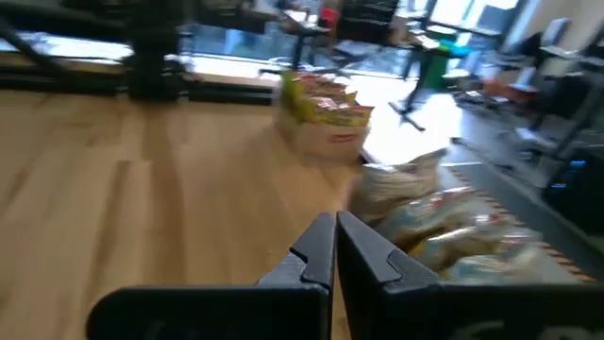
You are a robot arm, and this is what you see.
> Could you check which is nearer to the camera, the spot at (50,214) or the spot at (541,172)? Answer in a sentence.
The nearer one is the spot at (50,214).
> Give me the direct distance from the spot at (237,232) to the spot at (497,72). (Unit: meters) Tell me briefly.
approx 5.42 m
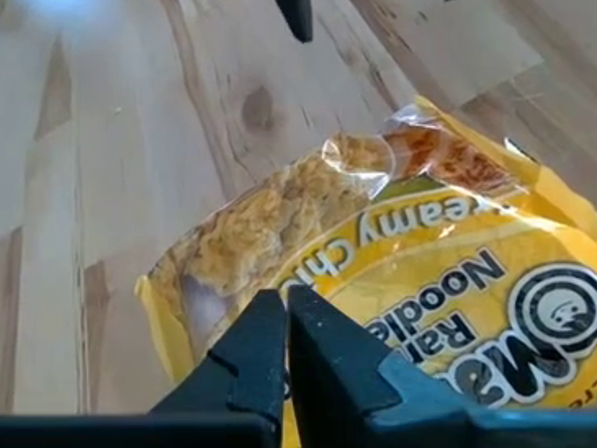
> Could you check which is nearer to the camera, the spot at (143,208) or the spot at (430,123)? Answer in a sentence.
The nearer one is the spot at (430,123).
> Give me the direct distance from the spot at (430,123) to the spot at (511,170). (Unit: meters) Tell me briefly.
approx 0.03 m
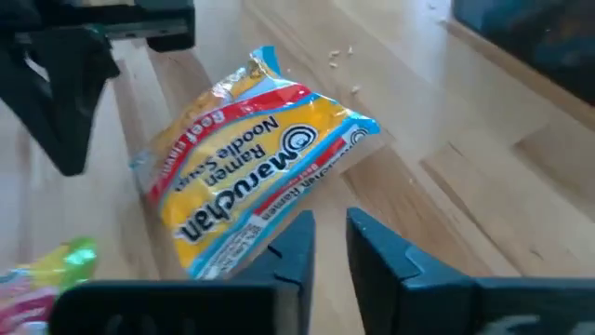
> Could you check which is nearer to the camera, the spot at (334,217) or the spot at (368,276)? Answer in a sentence.
The nearer one is the spot at (368,276).
> Give me the direct distance from the spot at (77,154) to the spot at (334,217). (Unit: meters) Tell me briefly.
approx 0.15 m
